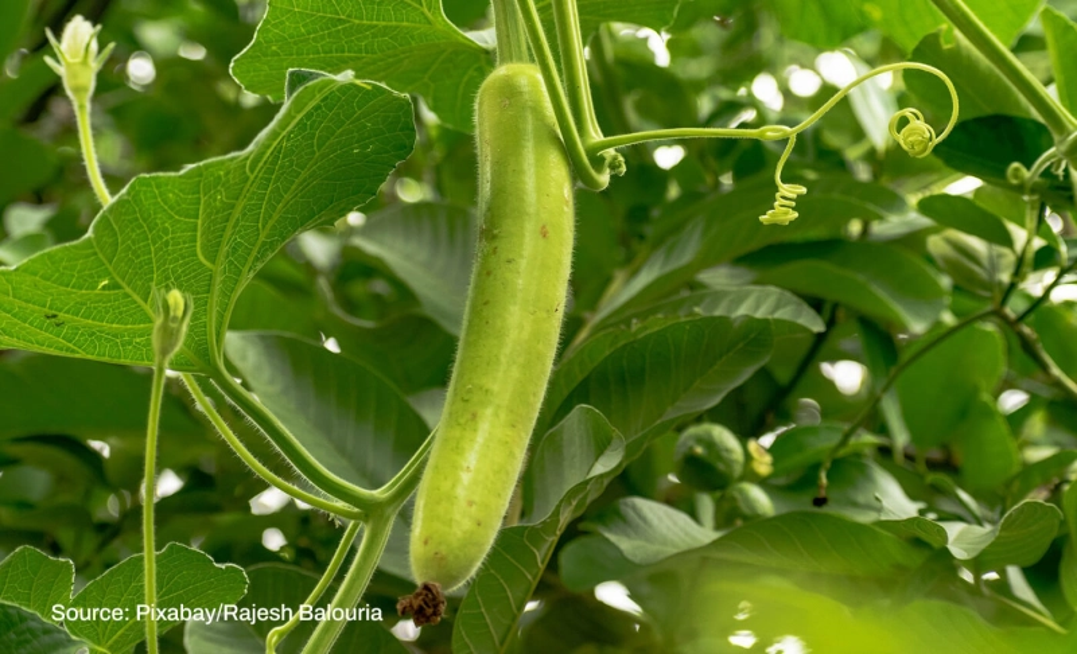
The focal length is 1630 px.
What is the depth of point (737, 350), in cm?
107.1
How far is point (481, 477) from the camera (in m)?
0.749
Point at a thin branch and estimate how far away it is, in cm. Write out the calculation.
Location: (887, 386)
Endpoints: (819, 495), (991, 307)
Size in the image = √((991 − 819)² + (495 − 307)²) = 255 px
Physical size ≈ 18.7 cm
Distance = focal length × physical size / size in the image = 1630 × 18.7 / 255 = 119.5 cm
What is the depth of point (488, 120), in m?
0.832
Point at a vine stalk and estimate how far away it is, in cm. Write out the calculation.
Location: (257, 463)
Endpoints: (182, 377), (354, 520)
Size in the image = √((354 − 182)² + (520 − 377)²) = 224 px
Physical size ≈ 12.2 cm
Distance = focal length × physical size / size in the image = 1630 × 12.2 / 224 = 88.8 cm
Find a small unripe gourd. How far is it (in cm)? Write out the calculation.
Location: (500, 330)
Endpoints: (451, 588), (536, 67)
Size in the image = √((536 − 451)² + (588 − 67)²) = 528 px
Physical size ≈ 25.5 cm
Distance = focal length × physical size / size in the image = 1630 × 25.5 / 528 = 78.7 cm
